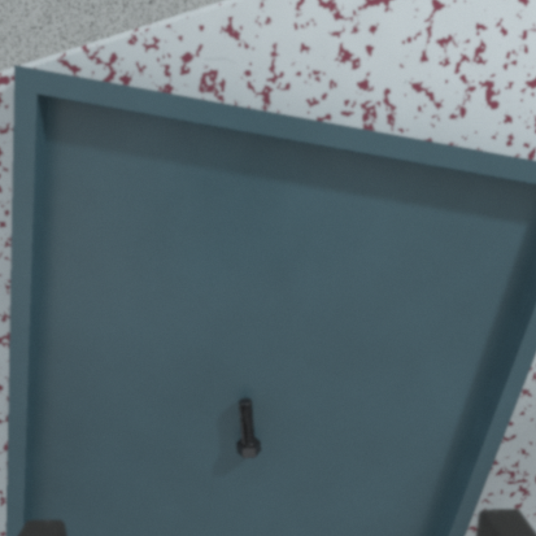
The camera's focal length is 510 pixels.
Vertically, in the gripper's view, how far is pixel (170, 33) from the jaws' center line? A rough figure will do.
Up 0.10 m.
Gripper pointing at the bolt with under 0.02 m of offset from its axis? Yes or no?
No.
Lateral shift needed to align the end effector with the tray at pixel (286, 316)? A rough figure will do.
Right 0.01 m.
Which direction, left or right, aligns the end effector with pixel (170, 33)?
Left.
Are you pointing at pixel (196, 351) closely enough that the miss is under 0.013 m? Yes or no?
No.
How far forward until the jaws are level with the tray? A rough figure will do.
0.12 m.
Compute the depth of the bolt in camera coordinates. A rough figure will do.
0.22 m.
